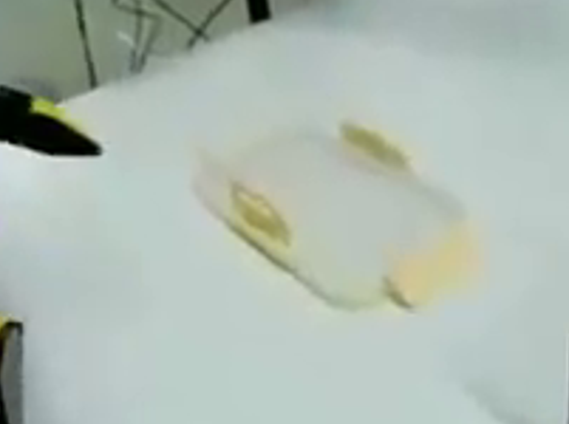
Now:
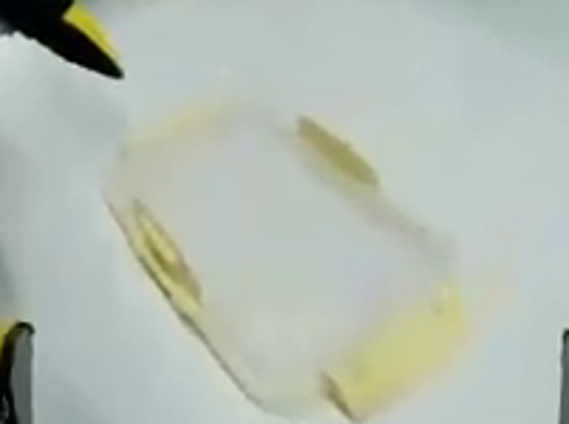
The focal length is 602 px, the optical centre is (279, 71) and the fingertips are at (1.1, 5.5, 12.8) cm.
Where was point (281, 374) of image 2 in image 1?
[352, 282]
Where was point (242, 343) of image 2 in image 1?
[321, 265]
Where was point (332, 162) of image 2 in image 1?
[371, 155]
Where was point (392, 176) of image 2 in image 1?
[417, 162]
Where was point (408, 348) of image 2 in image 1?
[442, 261]
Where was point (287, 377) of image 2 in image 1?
[356, 284]
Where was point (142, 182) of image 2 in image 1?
[235, 174]
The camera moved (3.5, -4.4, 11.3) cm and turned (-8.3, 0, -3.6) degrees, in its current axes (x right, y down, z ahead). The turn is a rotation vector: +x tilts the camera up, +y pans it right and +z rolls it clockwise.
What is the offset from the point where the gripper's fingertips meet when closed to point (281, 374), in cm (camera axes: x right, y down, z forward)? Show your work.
Same point in image 1: (352, 282)
Lens distortion: noticeable, but triangulation still works here
With the camera's turn undone = (352, 282) rotated by (8.3, 0, 3.6) degrees = (339, 192)
Disparity in y = 192 − 374 = -182 px
Pixels from centre = 192 − 71 = 121 px
Depth = (focal length × move down − pixels from centre × move ahead) ÷ disparity = (602 × (-4.4) − 121 × 11.3) ÷ (-182) = (-2648.8 − 1367.3) ÷ (-182) = -4016.1 ÷ (-182) = 22.1 cm
Right of the camera ≈ 0.1 cm
Down from the camera ≈ 12.3 cm
From the fingertips = (right, down, depth) − fingertips = (0.1, 12.3, 22.1) − (1.1, 5.5, 12.8) = (-1.0, 6.8, 9.3) cm
Between the fingers? no
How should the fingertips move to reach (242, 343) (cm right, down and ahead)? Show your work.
Same point in image 1: (321, 265)
Lens distortion: noticeable, but triangulation still works here
With the camera's turn undone = (321, 265) rotated by (8.3, 0, 3.6) degrees = (310, 175)
Disparity in y = 175 − 343 = -168 px
Pixels from centre = 175 − 71 = 104 px
Depth = (focal length × move down − pixels from centre × move ahead) ÷ disparity = (602 × (-4.4) − 104 × 11.3) ÷ (-168) = (-2648.8 − 1175.2) ÷ (-168) = -3824 ÷ (-168) = 22.8 cm
Right of the camera ≈ -1.6 cm
Down from the camera ≈ 11.2 cm
From the fingertips = (right, down, depth) − fingertips = (-1.6, 11.2, 22.8) − (1.1, 5.5, 12.8) = (-2.7, 5.7, 10.0) cm
Between the fingers? no
